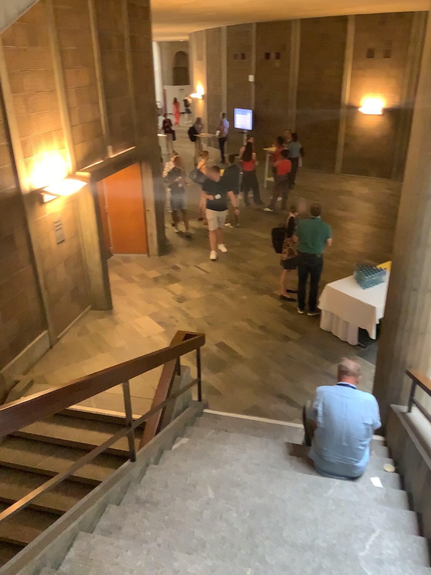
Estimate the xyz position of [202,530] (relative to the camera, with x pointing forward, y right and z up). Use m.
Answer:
(2.81, -0.07, -1.46)

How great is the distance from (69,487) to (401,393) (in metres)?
3.08

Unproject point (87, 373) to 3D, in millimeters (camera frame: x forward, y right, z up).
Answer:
(2562, -683, -493)

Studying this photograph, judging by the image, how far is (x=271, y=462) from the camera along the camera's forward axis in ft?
12.7

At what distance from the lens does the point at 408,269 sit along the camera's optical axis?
4.28 meters

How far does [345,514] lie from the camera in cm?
311

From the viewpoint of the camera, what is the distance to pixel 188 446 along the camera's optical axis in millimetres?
4027

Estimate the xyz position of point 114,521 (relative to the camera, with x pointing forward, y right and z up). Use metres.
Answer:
(2.75, -0.58, -1.38)

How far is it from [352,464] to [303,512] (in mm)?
780

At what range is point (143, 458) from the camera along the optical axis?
11.7ft

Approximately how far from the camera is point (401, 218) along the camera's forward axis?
4.30 meters

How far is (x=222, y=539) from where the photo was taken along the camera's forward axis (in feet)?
8.96

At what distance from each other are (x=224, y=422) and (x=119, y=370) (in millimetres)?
2145

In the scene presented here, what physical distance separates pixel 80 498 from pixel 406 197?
11.5ft

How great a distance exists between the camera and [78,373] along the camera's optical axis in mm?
2537

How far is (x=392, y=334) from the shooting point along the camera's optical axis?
461cm

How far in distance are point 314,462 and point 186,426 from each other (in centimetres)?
129
